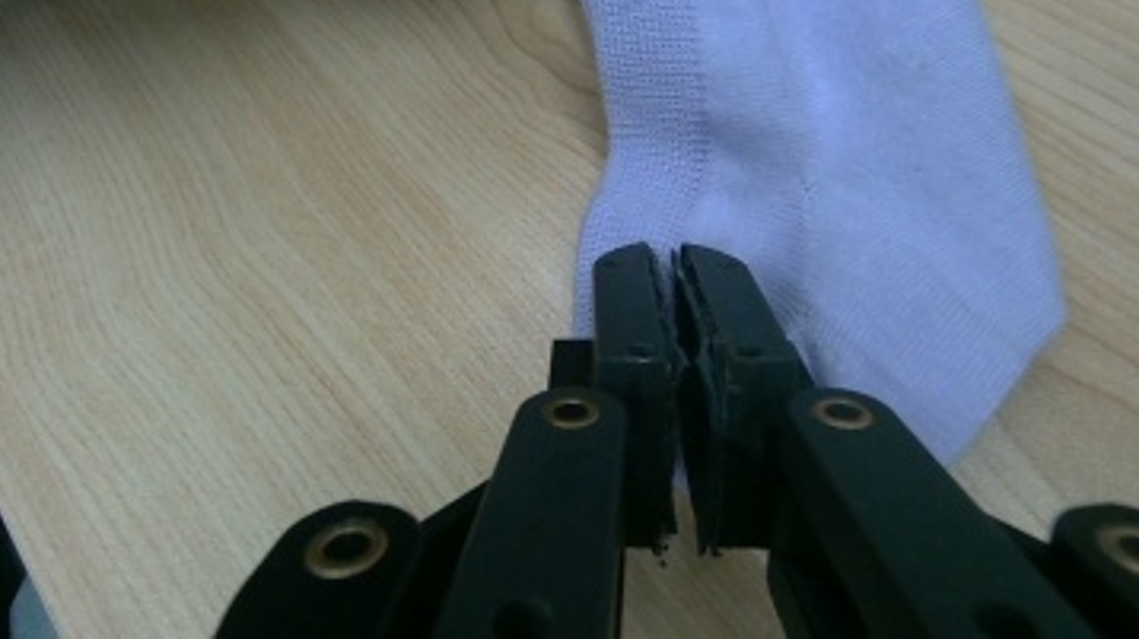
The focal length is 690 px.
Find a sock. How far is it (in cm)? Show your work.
Location: (816, 151)
Edge pixels: (605, 173), (1028, 163)
Size in the image = sqrt((1028 - 605)^2 + (173 - 163)^2) = 423 px
True size: about 5.9 cm
Distance = focal length * true size / size in the image = 690 * 5.9 / 423 = 9.6 cm
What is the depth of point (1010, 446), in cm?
10.2
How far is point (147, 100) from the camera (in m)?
0.143
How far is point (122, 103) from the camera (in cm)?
14.3
